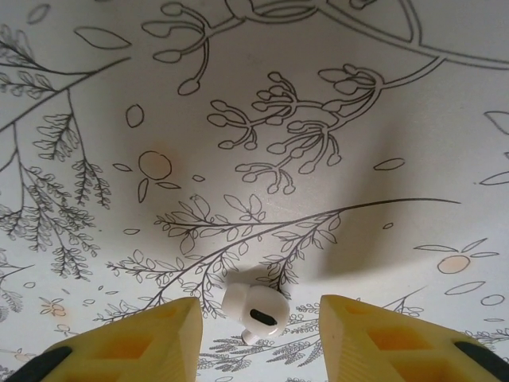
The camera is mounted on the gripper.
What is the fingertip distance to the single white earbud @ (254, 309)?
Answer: 0.3 cm
